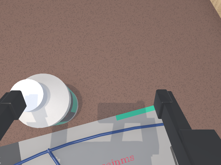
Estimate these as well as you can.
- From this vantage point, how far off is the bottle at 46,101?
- Around 0.162 metres.
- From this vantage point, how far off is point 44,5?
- Around 0.319 metres.
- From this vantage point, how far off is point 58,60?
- Around 0.298 metres.
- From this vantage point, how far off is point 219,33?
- Around 0.337 metres.
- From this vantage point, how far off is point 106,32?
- Around 0.317 metres.
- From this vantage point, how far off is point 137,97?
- Around 0.295 metres.
